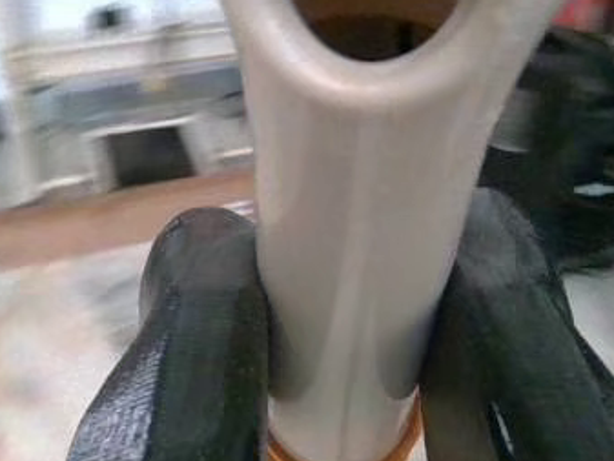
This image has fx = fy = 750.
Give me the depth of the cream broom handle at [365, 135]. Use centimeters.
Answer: The cream broom handle at [365, 135] has a depth from the camera of 6.2 centimeters.
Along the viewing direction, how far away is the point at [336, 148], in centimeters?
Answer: The camera sees the point at [336, 148] at a depth of 6.3 centimeters.
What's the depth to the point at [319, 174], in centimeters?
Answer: Seen from the camera, the point at [319, 174] lies at a depth of 6.6 centimeters.
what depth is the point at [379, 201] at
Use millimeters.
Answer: The z-distance from the camera to the point at [379, 201] is 66 millimeters.
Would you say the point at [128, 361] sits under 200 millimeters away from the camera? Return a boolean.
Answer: True
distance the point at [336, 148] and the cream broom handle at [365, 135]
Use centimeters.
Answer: The actual distance between the point at [336, 148] and the cream broom handle at [365, 135] is close to 0.3 centimeters.
